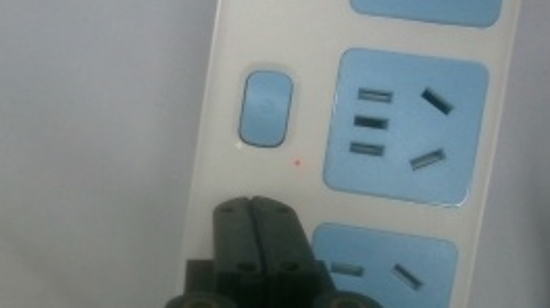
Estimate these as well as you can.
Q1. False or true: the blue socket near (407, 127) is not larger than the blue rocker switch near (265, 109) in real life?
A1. false

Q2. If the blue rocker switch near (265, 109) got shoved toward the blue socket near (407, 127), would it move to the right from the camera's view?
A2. yes

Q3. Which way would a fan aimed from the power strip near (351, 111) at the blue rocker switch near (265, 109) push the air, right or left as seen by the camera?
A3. left

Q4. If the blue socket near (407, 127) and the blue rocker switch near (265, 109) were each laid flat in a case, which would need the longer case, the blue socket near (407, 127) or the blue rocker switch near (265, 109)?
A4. the blue socket

